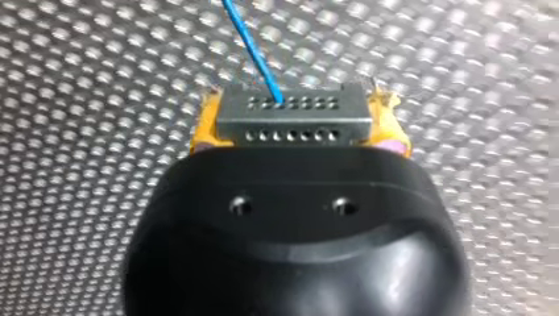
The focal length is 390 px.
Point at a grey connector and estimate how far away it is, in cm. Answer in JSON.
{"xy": [290, 119], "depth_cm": 11.8}
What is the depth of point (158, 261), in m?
0.075
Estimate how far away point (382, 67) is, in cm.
27.7
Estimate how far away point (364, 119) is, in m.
0.116
